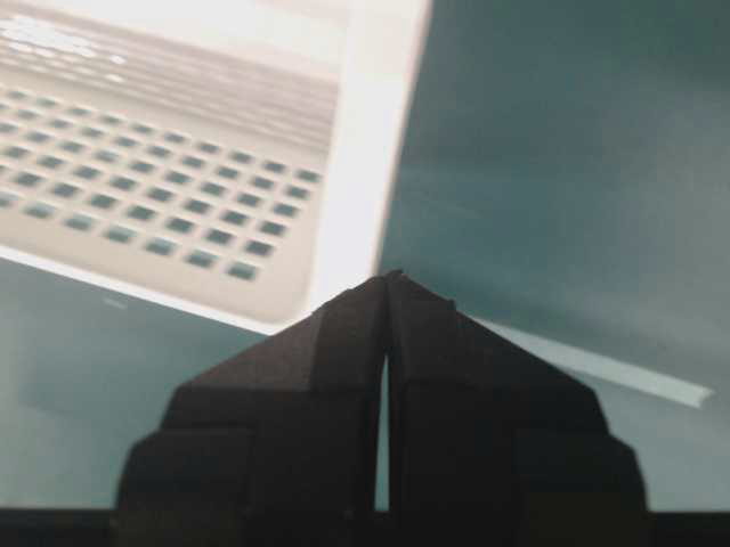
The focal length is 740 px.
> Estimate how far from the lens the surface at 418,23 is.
I'd estimate 18.2 cm.
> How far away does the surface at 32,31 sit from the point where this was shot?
Roughly 33.6 cm.
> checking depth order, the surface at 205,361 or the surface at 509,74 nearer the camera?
Looks like the surface at 509,74.
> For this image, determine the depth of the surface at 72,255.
Approximately 24.8 cm.
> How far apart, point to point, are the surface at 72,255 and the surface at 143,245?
I'd say 2.4 cm.
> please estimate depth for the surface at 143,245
Roughly 26.0 cm.
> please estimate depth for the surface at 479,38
Maybe 29.6 cm.
